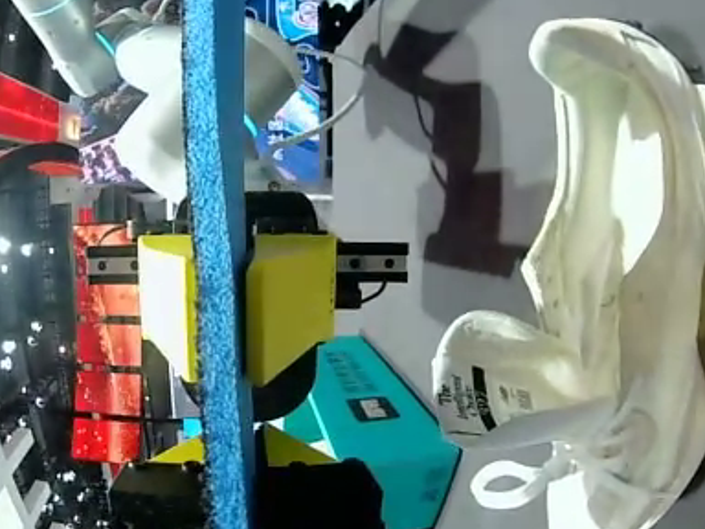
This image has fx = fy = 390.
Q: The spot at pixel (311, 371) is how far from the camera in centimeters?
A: 18.3 centimeters.
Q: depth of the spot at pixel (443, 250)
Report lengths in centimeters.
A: 45.6 centimeters.
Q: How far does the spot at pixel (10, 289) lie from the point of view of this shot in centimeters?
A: 425.0 centimeters.
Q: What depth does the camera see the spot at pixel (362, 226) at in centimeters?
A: 73.0 centimeters.
